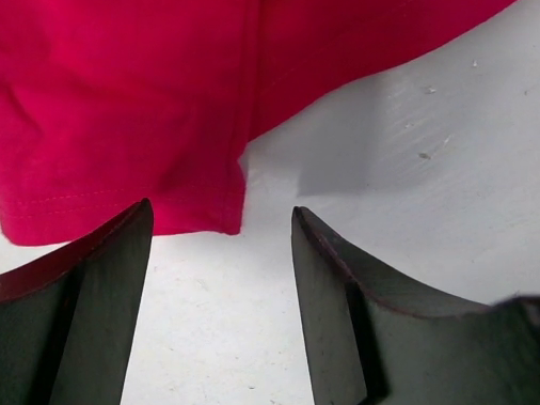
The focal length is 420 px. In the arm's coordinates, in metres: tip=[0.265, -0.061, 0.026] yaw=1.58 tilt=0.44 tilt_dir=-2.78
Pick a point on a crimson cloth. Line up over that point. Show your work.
Crimson cloth: pixel (124, 43)
Going straight down, the gripper lands at: (226, 198)
Offset right in the picture ≈ -0.028 m
Offset up in the picture ≈ 0.059 m
Picture right, in the arm's axes = (cos(yaw), sin(yaw)) = (cos(1.58), sin(1.58)) = (-0.009, 1.000)
Picture up, in the arm's axes = (-sin(yaw), cos(yaw)) = (-1.000, -0.009)
Move = offset right * picture right + offset up * picture up = -0.028 * (-0.009, 1.000) + 0.059 * (-1.000, -0.009) = (-0.059, -0.029) m
New position = tip + move = (0.265, -0.061) + (-0.059, -0.029) = (0.206, -0.090) m
Distance to move = sqrt((-0.059)^2 + (-0.029)^2) = 0.066 m
Lined up already (within 0.02 m)? 0.066 >= 0.02, so no
